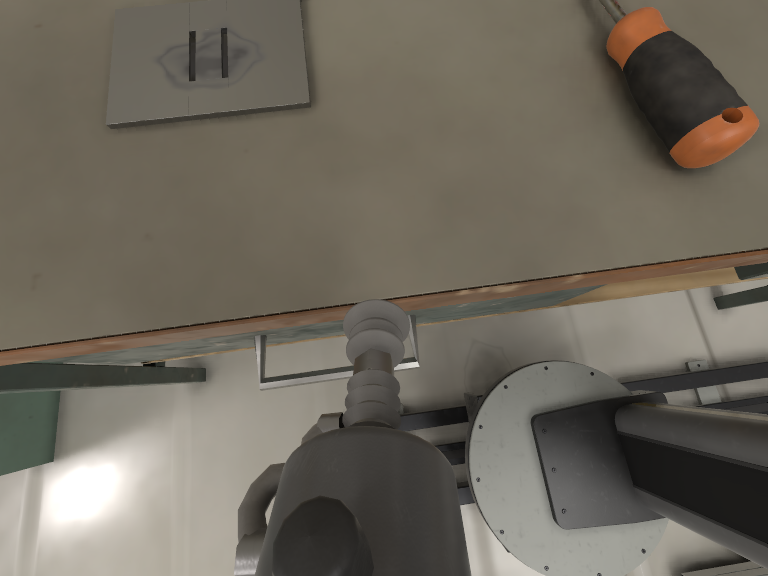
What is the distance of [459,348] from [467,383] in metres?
0.10

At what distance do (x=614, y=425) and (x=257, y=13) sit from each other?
0.90 meters

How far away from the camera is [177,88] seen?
202 mm

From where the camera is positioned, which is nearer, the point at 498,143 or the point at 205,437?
the point at 498,143

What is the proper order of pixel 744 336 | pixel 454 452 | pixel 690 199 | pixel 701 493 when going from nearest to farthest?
pixel 690 199 → pixel 701 493 → pixel 454 452 → pixel 744 336

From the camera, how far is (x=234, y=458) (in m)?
0.94

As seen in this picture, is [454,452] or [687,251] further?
[454,452]

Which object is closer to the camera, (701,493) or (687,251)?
(687,251)

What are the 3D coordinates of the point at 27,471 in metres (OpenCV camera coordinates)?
(-0.995, 0.512, 0.926)

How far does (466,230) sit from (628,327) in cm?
112.5

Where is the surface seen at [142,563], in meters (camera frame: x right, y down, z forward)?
(-0.636, 0.725, 0.873)

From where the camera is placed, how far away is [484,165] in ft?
0.64

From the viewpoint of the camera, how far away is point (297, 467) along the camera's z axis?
6.6 cm

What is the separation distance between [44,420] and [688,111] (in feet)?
4.63

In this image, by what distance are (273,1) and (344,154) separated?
0.12 m

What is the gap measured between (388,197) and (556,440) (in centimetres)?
73.8

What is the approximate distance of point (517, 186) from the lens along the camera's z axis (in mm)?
191

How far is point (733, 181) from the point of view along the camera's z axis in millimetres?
192

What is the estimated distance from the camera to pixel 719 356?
1.01 metres

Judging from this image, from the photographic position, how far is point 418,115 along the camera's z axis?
0.665 ft

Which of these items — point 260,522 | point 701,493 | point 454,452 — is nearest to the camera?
point 260,522

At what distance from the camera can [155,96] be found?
0.20 metres

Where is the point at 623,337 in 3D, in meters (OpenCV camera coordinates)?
(0.742, 0.153, 1.028)
